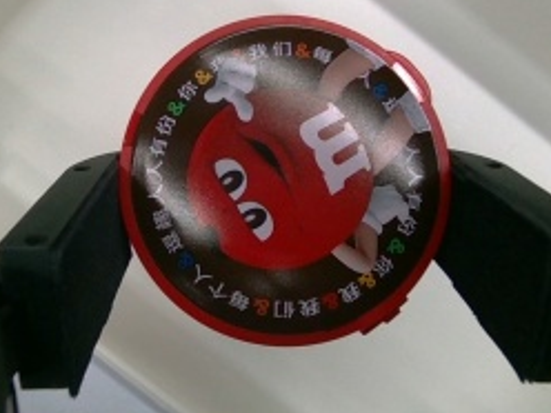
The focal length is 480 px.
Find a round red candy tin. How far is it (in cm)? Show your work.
Location: (285, 180)
Opposite edges: (285, 16), (285, 345)
Apparent span = 345 - 16 = 329 px
Actual span ≈ 6.0 cm
Distance = focal length * actual span / apparent span = 480 * 6.0 / 329 = 8.8 cm
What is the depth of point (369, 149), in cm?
8.8
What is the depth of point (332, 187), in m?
0.088
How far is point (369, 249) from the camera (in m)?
0.088
